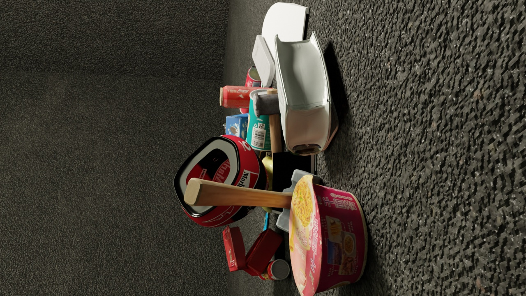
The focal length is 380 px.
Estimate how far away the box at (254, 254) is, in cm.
106.9
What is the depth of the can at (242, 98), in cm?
114.9
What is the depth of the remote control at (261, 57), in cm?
104.1
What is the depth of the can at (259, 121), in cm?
105.1
